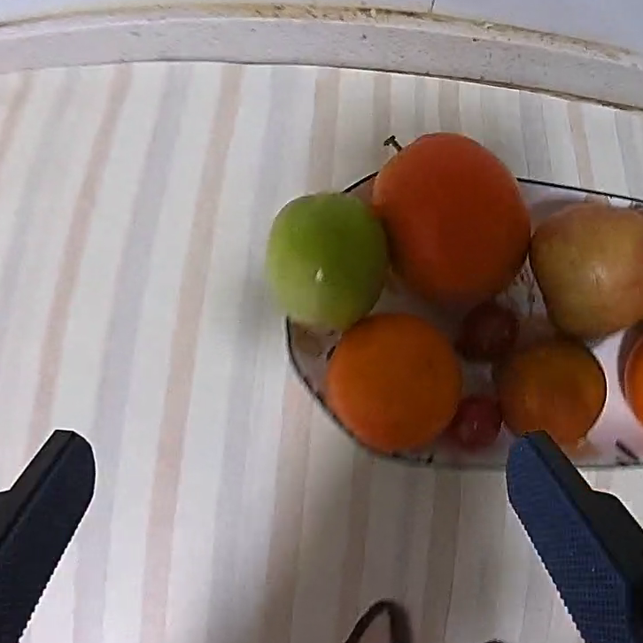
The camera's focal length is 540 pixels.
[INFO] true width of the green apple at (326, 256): 53 millimetres
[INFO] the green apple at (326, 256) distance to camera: 226 millimetres
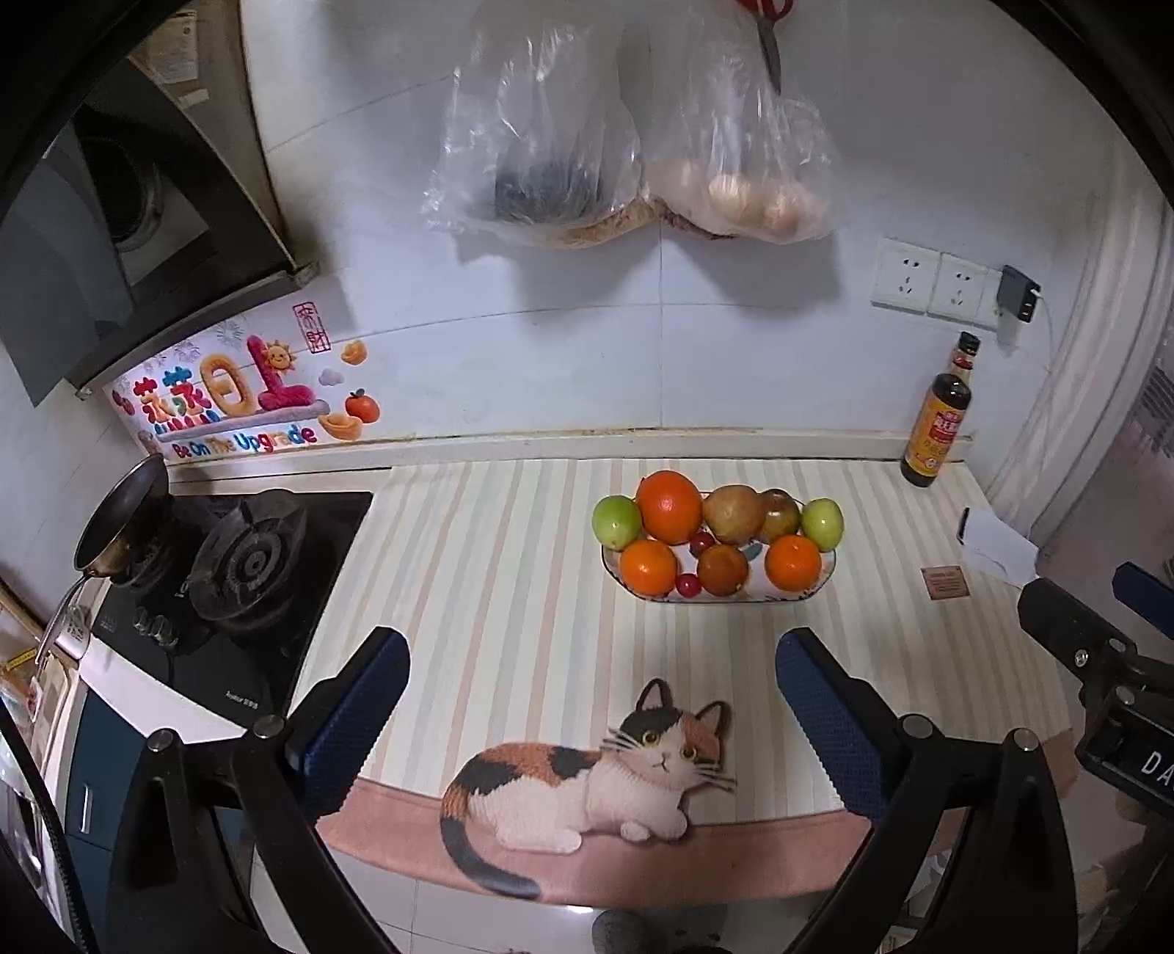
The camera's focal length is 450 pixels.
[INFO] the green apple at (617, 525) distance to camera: 480 millimetres
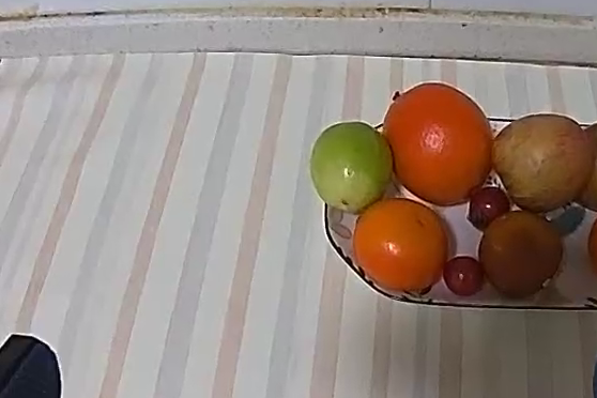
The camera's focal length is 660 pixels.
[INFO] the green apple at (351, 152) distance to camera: 429 millimetres
